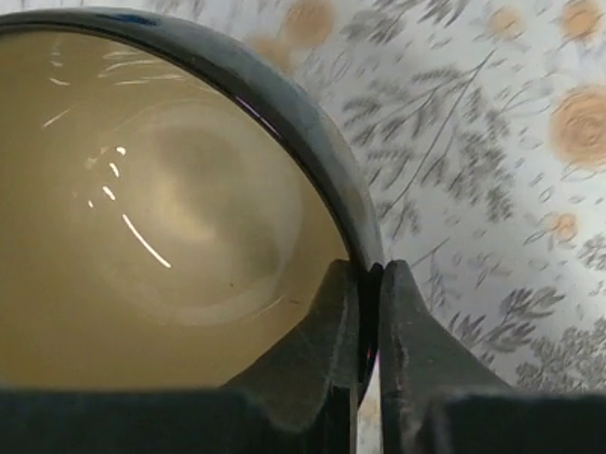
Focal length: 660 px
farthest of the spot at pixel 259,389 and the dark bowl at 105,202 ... The dark bowl at 105,202
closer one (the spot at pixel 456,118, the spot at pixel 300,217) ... The spot at pixel 300,217
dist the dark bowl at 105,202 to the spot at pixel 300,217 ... 5.4 centimetres
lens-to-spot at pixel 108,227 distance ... 18.6 centimetres
